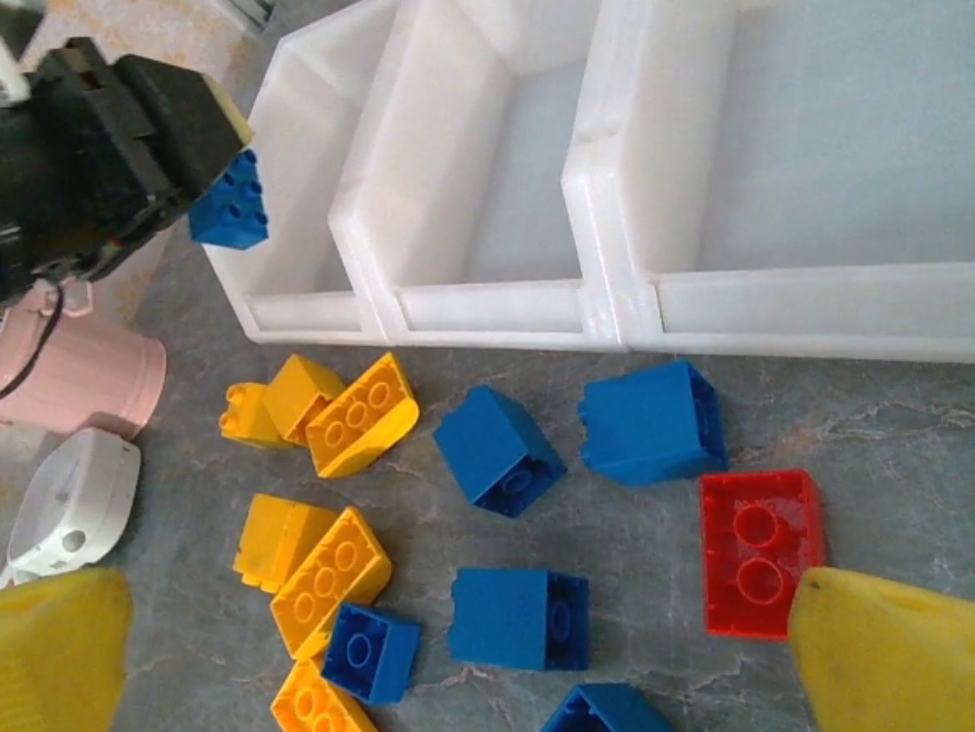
30 millimeters of clearance, enough for the small blue brick seen at <504, 460>?
no
In this picture, how far from the camera is the pink pencil cup? No need to be exact.
461 millimeters
how far away is the pink pencil cup seen at <96, 375> from the small blue brick seen at <504, 460>
No need to be exact.
347 millimeters
Let me know the depth of the small blue brick seen at <504, 460>. No need to be exact.
249 millimeters
